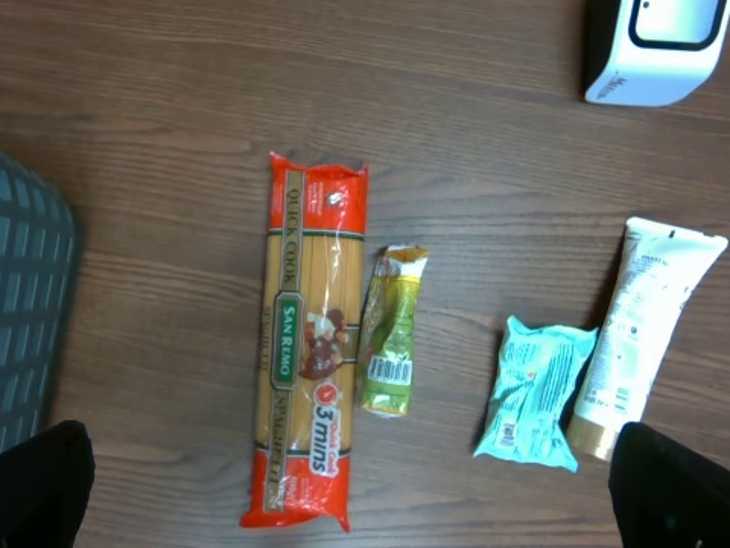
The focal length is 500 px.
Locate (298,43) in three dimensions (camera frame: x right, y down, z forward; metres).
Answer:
(-0.061, -0.212, 0.452)

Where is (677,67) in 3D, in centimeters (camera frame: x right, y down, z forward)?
(25.4, -16.8, 40.9)

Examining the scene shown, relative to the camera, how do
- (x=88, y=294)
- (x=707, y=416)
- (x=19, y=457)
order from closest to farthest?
1. (x=19, y=457)
2. (x=88, y=294)
3. (x=707, y=416)

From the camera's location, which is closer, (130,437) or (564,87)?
(130,437)

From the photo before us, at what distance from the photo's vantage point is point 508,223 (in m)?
0.456

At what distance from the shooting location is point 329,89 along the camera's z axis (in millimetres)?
451

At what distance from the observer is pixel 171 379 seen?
0.429m

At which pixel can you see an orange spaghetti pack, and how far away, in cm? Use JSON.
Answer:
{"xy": [311, 358], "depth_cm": 40.1}

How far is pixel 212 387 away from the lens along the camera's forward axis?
1.414 feet

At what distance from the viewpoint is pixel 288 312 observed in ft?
1.333

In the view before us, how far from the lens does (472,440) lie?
17.48 inches

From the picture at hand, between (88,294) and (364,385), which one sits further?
(88,294)

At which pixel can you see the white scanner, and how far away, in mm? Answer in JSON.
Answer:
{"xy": [654, 44], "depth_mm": 403}

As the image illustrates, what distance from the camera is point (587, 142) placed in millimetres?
464

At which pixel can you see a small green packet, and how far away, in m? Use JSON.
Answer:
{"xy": [391, 331], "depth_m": 0.389}

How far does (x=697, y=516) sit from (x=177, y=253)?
0.424m

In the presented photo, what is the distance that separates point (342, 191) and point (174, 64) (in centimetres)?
20.0

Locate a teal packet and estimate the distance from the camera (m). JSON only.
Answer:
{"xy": [536, 390], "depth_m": 0.427}

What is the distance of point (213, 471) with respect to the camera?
1.403 ft

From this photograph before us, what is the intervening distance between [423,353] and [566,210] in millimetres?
186

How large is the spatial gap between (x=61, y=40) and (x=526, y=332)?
493 millimetres
